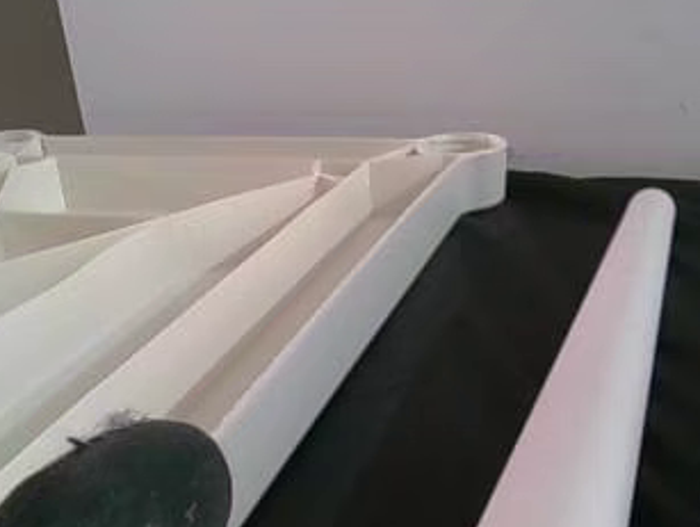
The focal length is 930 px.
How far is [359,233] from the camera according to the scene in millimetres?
475

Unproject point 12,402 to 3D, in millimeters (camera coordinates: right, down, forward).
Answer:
(-109, 45, 302)

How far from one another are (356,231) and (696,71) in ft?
0.740

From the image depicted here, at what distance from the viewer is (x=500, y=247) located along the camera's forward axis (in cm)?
46.4

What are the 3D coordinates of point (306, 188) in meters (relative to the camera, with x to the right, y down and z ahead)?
(-0.022, -0.038, 0.491)

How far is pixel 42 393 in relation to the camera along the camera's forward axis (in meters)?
0.313

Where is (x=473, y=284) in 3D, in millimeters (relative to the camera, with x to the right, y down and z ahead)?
(56, 10, 422)

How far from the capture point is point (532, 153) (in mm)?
579

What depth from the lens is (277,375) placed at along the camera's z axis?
0.281 metres

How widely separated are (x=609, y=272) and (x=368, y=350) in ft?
0.324

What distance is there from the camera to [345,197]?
47.0 cm

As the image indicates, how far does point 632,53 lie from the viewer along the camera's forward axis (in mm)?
545

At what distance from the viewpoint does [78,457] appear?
80 millimetres

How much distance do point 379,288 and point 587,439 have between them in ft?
0.532

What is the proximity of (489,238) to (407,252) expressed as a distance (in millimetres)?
76

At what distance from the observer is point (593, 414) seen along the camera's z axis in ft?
0.774
